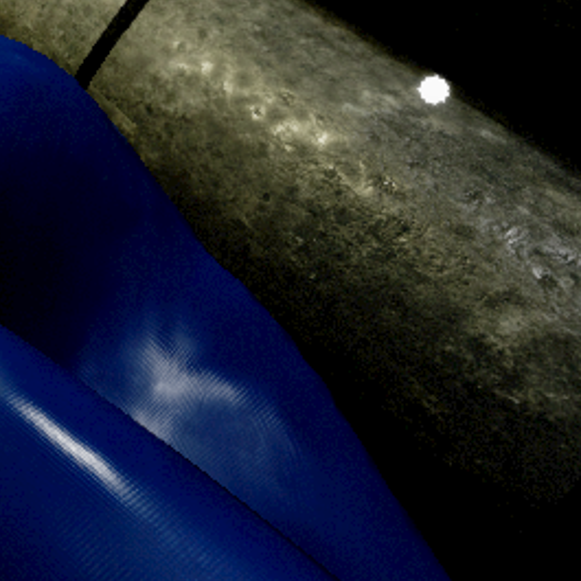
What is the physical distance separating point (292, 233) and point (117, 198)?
1.72 meters

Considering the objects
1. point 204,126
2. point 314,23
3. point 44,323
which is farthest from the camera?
point 314,23

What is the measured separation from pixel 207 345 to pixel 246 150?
1960 millimetres

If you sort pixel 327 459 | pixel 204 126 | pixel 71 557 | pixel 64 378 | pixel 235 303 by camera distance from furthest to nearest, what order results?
pixel 204 126 > pixel 235 303 > pixel 327 459 > pixel 64 378 > pixel 71 557

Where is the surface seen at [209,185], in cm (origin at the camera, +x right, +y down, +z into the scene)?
(-42, -54, 358)

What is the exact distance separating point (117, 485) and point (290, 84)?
295cm

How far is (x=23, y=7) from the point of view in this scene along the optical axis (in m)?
4.17

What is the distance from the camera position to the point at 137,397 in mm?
1609

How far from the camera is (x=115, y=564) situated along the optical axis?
2.96ft

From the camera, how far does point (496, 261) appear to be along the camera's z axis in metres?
3.15

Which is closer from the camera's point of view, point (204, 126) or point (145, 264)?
point (145, 264)

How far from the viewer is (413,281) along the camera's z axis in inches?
126

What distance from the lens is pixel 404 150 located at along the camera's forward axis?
3.39 m

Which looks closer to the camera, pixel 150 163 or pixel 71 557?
pixel 71 557

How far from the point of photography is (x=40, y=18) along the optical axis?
4.10 meters

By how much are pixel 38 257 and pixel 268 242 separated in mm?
1975

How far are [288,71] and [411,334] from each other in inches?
57.1

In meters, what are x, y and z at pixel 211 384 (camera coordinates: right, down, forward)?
(-0.19, 0.21, 1.68)

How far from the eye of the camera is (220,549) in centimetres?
95

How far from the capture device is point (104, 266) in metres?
1.67

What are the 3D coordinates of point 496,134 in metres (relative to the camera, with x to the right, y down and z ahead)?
(0.95, -0.76, 3.55)

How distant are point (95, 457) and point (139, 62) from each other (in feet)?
10.7

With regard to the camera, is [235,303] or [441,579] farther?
[235,303]
